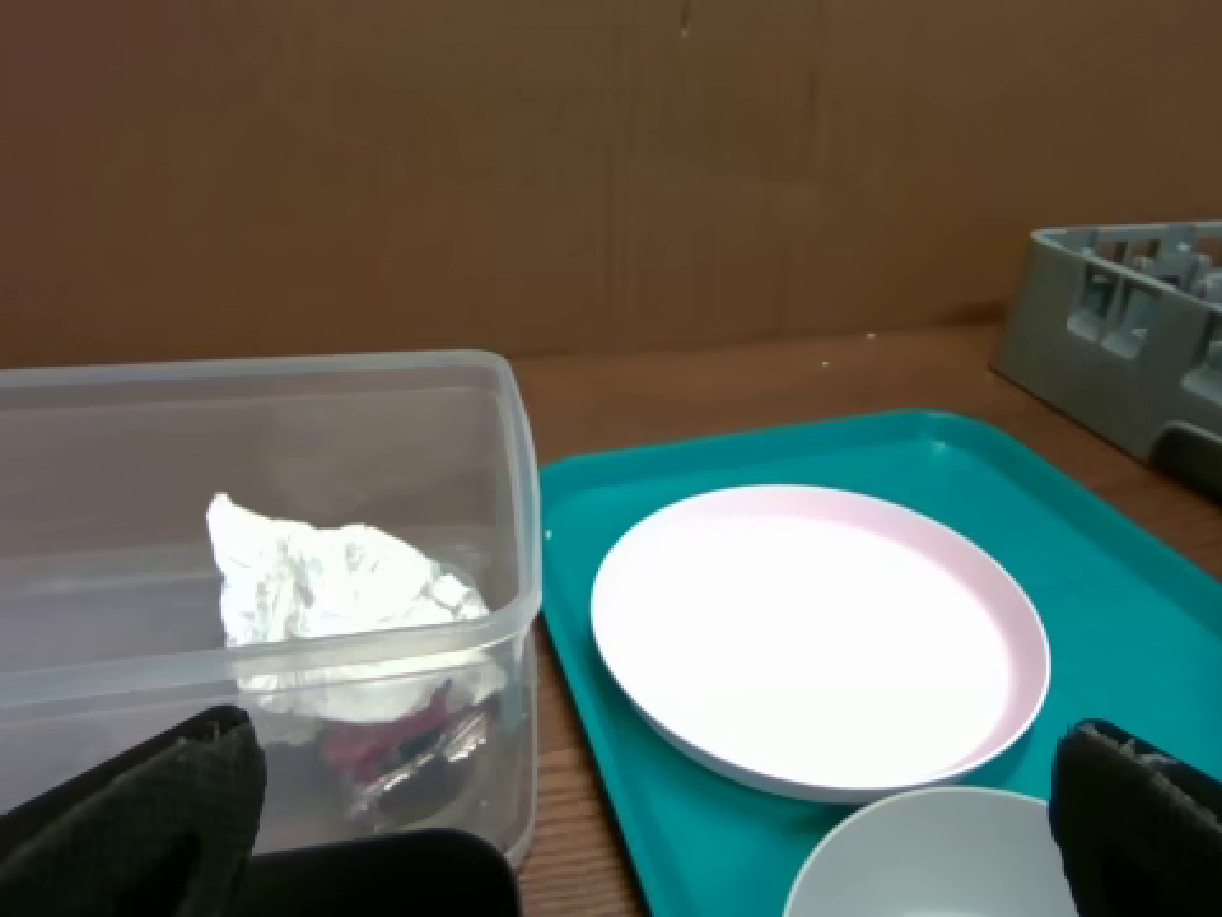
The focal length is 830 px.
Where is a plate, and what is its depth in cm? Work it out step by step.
Location: (821, 635)
Endpoints: (594, 592), (1043, 695)
Apparent size = √((1043 - 594)² + (695 - 592)²) = 461 px
True size ≈ 18.2 cm
Depth = focal length × true size / apparent size = 830 × 18.2 / 461 = 32.8 cm
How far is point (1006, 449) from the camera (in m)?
0.49
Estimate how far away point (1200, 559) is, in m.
0.43
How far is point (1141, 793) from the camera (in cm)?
7.9
